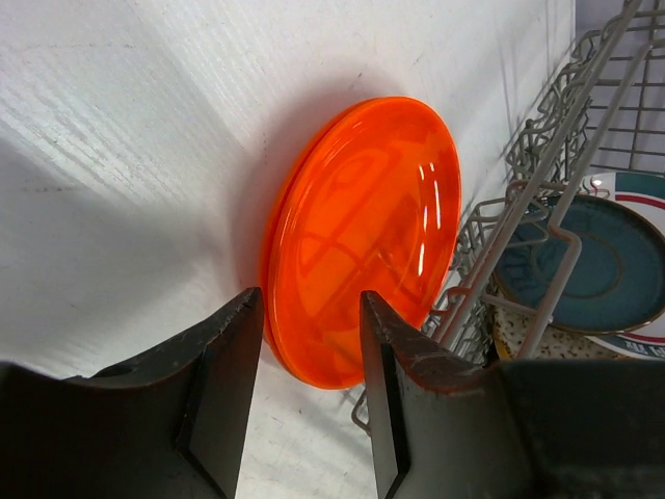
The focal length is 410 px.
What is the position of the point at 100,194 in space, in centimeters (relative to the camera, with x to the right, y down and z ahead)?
(-7.0, -1.8, 12.6)

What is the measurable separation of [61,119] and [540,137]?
0.397 meters

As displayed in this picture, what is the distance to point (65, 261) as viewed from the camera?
0.124 metres

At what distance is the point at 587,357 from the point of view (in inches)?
13.70

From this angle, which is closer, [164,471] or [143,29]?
[164,471]

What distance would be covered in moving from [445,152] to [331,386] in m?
0.140

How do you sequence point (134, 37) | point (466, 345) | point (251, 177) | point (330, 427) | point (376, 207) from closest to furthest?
1. point (134, 37)
2. point (251, 177)
3. point (376, 207)
4. point (330, 427)
5. point (466, 345)

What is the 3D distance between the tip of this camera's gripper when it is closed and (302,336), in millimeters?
52

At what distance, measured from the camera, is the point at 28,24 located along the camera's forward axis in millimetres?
104

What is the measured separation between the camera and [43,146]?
0.112m

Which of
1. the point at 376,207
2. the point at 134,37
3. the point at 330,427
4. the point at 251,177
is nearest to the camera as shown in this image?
the point at 134,37

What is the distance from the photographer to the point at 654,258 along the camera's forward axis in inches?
12.89

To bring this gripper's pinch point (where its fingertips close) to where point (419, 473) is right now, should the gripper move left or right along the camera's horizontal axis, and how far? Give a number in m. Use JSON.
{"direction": "right", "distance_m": 0.020}

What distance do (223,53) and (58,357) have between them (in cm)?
11.6

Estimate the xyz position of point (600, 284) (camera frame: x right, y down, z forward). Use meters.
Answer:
(0.227, 0.026, 0.333)

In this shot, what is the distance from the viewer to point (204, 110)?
144 millimetres

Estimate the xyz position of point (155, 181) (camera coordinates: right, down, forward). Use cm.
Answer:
(-5.7, -2.4, 13.8)

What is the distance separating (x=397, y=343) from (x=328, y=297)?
0.119m

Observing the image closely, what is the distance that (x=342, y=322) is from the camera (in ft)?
0.731

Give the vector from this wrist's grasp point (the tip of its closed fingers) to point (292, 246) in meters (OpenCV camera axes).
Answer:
(-0.008, -0.019, 0.024)

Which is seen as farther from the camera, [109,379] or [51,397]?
[109,379]

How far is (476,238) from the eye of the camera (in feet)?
1.100

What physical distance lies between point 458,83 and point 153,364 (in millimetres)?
256

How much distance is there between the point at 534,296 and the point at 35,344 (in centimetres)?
34.0

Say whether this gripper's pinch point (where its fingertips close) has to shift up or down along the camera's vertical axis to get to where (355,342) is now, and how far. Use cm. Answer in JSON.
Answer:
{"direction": "down", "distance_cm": 3.4}

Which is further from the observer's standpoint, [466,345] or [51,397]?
[466,345]

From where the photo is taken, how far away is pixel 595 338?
32.8 centimetres
